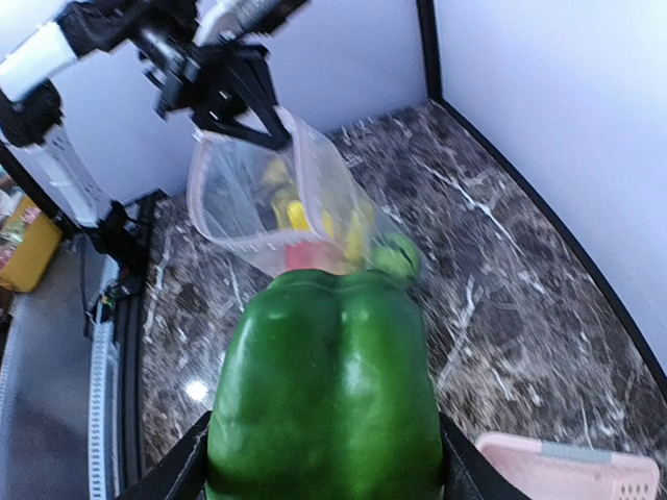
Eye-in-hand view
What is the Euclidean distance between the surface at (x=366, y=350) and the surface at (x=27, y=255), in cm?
99.3
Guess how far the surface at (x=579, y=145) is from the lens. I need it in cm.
39.9
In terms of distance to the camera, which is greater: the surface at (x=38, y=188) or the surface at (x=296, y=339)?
surface at (x=38, y=188)
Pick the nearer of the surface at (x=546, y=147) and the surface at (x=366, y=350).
surface at (x=366, y=350)
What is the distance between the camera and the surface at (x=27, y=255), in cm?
69.9
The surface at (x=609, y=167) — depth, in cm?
35.5
